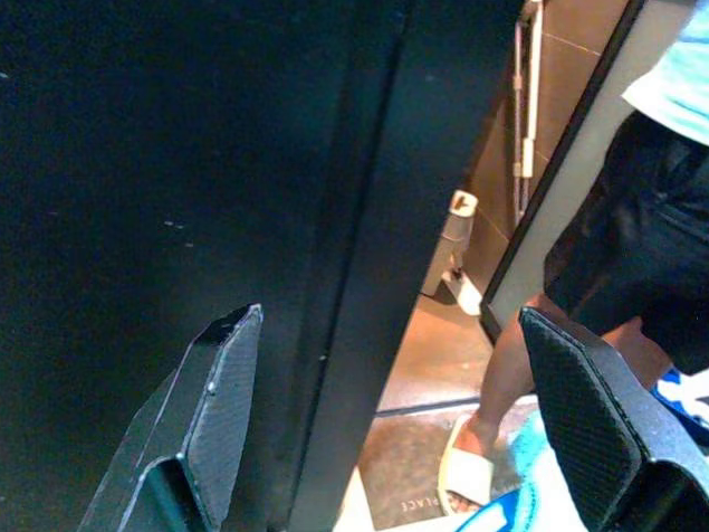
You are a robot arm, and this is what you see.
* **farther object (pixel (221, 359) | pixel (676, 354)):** pixel (676, 354)
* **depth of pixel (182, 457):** 6.8cm
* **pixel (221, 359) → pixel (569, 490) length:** 7.3cm
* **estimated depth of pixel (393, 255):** 44.0cm
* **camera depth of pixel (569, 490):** 9.0cm
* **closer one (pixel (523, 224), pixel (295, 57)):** pixel (295, 57)
